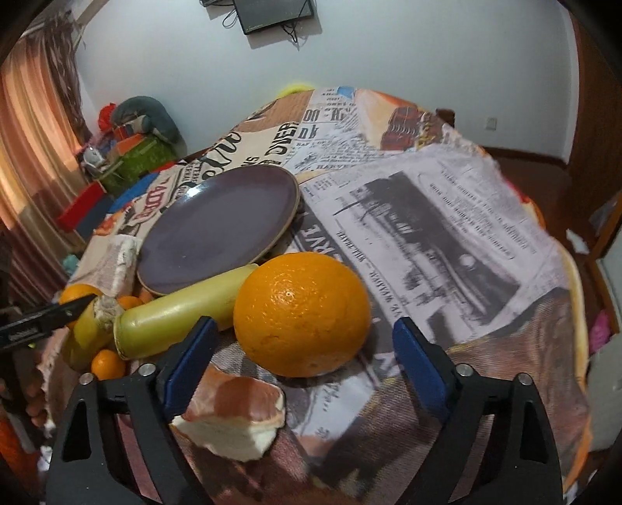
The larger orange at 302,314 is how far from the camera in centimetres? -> 9
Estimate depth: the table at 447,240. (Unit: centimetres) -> 18
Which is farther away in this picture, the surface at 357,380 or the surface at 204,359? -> surface at 357,380
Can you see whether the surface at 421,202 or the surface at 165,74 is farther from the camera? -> surface at 165,74
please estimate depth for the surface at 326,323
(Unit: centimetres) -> 9
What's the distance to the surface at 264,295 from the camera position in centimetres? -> 10
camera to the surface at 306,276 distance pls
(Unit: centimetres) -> 10
